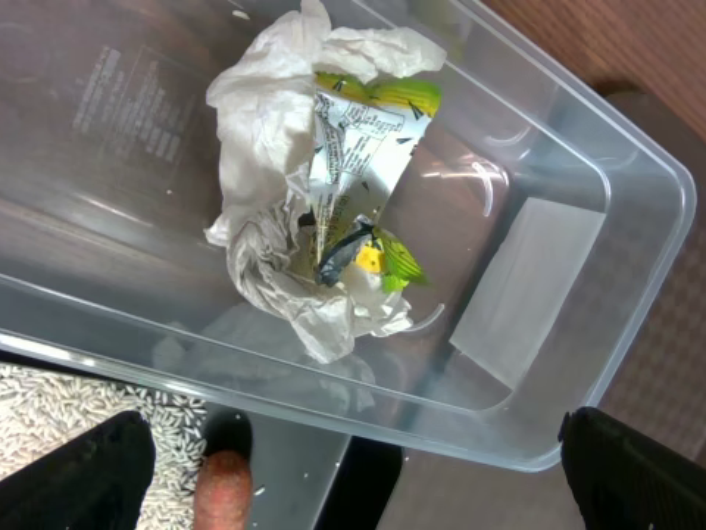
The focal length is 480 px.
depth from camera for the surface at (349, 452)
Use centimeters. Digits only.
27.2

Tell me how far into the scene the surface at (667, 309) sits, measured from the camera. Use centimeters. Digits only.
33.6

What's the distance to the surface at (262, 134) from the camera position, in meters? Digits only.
0.183

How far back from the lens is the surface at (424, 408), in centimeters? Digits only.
19.5

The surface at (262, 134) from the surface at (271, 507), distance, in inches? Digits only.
8.0

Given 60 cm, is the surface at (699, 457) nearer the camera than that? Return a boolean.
true

